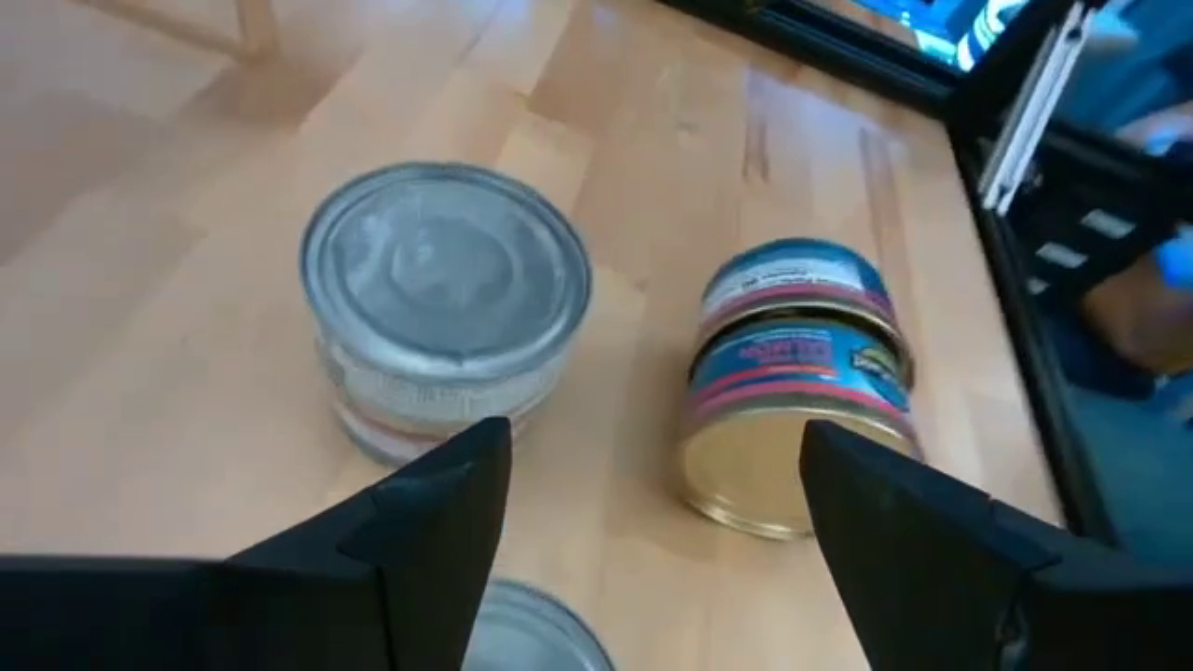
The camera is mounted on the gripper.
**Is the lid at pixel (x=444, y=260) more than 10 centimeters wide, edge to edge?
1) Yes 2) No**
2

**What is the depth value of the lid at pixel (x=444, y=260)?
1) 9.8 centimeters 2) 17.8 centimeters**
2

